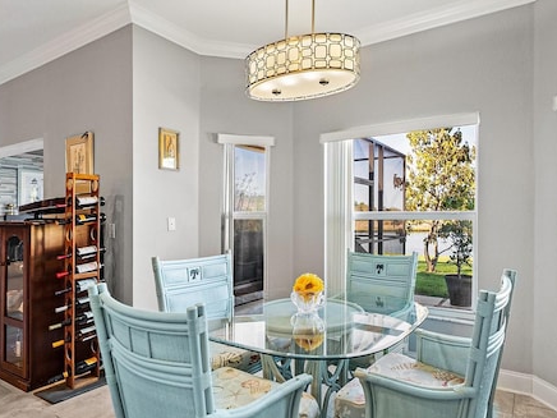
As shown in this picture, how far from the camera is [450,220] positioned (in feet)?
9.81

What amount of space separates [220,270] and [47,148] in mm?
2518

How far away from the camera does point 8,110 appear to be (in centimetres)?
469

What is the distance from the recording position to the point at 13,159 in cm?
797

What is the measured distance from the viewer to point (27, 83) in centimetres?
438

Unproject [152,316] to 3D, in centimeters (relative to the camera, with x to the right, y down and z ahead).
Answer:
(-35, 31, 115)

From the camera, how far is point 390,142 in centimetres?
339

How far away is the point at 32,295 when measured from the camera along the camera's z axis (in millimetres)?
3017

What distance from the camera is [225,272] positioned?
2750mm

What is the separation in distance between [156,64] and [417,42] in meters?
2.18

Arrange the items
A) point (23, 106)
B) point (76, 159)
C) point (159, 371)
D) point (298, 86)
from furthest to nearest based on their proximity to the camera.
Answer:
1. point (23, 106)
2. point (76, 159)
3. point (298, 86)
4. point (159, 371)

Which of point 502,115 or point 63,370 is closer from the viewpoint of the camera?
point 502,115

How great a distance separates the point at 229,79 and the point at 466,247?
2662 millimetres

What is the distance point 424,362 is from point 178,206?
2.45 m

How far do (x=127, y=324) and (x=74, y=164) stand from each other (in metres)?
2.95

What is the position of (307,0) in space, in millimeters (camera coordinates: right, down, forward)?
(232, -1565, 2891)

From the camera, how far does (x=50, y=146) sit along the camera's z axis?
410 centimetres

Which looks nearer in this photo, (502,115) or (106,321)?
(106,321)

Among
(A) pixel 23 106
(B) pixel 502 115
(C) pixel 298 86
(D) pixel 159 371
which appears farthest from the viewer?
(A) pixel 23 106

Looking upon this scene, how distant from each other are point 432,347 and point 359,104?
7.51 ft

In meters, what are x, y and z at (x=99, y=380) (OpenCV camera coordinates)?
(-1.34, 1.31, 3.12)

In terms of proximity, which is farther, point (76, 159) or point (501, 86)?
point (76, 159)

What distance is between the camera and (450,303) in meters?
3.02
